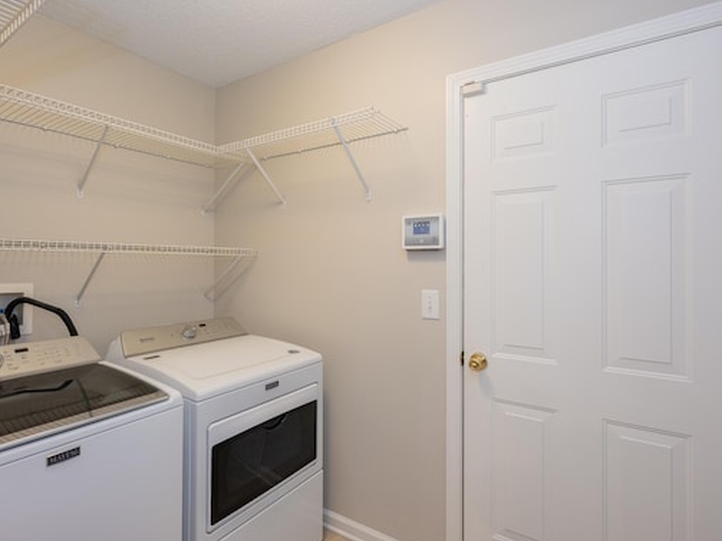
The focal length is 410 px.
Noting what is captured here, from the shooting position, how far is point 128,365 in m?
1.66

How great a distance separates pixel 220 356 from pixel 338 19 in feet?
5.30

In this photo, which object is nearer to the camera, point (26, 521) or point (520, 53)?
point (26, 521)

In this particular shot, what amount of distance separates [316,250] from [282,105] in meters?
0.85

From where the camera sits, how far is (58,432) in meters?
1.09

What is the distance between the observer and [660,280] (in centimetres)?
138

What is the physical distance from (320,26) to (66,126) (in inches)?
50.1

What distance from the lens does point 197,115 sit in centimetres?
244

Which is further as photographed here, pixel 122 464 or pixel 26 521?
pixel 122 464

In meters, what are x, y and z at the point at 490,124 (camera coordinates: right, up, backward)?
(0.51, 0.59, -1.66)

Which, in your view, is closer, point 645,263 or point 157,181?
point 645,263

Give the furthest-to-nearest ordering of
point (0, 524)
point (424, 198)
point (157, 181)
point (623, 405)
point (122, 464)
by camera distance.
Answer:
point (157, 181)
point (424, 198)
point (623, 405)
point (122, 464)
point (0, 524)

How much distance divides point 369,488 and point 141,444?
1.13 m

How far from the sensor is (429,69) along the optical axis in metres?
1.79

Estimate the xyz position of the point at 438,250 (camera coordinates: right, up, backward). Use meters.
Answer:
(0.33, 0.09, -1.78)

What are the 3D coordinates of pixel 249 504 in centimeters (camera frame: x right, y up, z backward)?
(-44, -90, -160)

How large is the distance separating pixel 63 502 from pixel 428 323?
4.48 ft

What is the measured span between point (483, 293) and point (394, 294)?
0.40 metres

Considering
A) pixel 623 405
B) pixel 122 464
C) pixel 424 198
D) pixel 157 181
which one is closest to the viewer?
pixel 122 464

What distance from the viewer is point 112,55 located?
2.01 meters

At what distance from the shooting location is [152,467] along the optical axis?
130 cm

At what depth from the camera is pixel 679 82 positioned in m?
1.35

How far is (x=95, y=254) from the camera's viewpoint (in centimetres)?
198
